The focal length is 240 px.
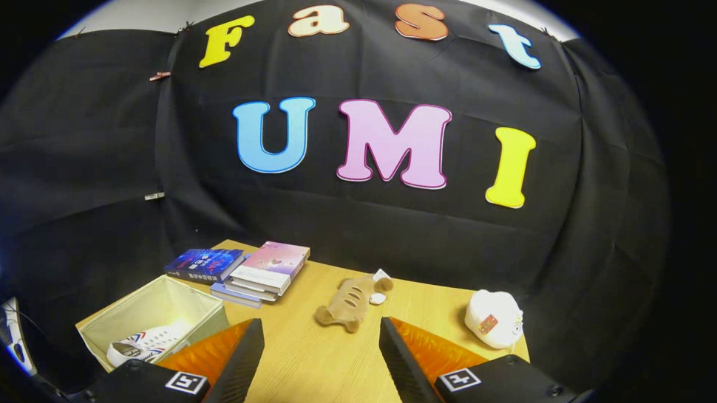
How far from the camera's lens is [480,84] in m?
0.627

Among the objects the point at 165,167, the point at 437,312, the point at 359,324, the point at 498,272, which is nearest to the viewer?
the point at 359,324

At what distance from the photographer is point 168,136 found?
873 mm

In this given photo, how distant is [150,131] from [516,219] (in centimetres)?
162.3

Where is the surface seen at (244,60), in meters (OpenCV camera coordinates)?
(-0.419, -0.678, 0.738)

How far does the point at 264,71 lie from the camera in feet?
2.432

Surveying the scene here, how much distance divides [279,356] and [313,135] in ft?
2.436

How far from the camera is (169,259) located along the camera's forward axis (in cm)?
93.4

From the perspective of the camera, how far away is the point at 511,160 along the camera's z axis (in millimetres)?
675

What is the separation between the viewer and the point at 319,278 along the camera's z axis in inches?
28.34

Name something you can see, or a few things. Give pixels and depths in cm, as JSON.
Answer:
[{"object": "brown plush toy", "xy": [351, 300], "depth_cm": 54.4}, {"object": "box", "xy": [155, 315], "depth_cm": 32.9}, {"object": "white plush toy", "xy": [494, 319], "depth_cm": 40.5}, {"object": "well-lit table", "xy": [318, 367], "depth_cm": 38.0}]

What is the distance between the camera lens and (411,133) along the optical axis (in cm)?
72.1

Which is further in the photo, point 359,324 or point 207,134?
point 207,134

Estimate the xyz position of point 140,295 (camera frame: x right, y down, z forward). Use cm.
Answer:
(-43.4, 20.6, 30.3)

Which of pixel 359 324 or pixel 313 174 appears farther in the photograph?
pixel 313 174

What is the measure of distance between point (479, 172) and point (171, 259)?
1.435 meters

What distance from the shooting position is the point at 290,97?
0.756 meters

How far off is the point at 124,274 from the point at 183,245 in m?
0.381
